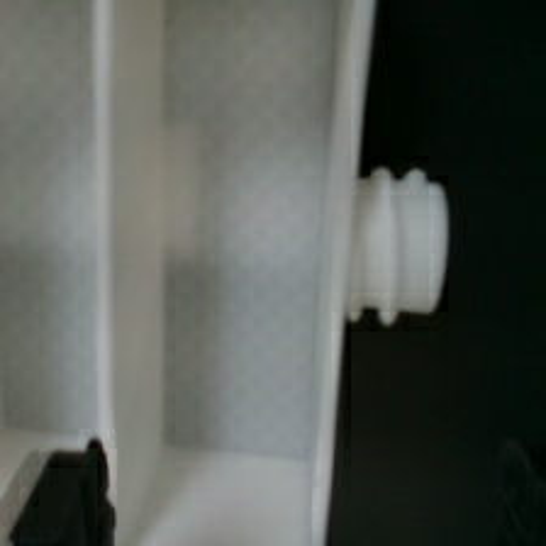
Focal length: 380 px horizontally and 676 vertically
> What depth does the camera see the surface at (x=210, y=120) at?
Approximately 0.134 m.
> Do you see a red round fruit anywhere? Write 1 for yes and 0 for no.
0
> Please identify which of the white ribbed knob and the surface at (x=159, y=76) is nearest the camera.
The white ribbed knob is closer.
